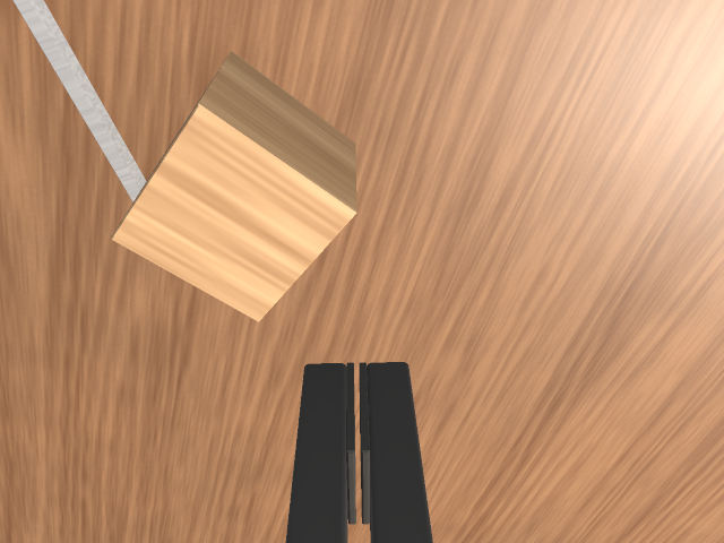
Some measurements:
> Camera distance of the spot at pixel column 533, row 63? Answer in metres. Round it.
Depth: 0.14 m.
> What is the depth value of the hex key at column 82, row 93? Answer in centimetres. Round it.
Close to 14 cm.
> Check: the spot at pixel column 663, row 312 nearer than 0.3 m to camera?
yes
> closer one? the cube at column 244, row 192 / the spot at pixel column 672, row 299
The cube at column 244, row 192, it seems.
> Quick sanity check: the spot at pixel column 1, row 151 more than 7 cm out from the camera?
yes
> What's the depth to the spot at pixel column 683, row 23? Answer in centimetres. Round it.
Looks like 14 cm.
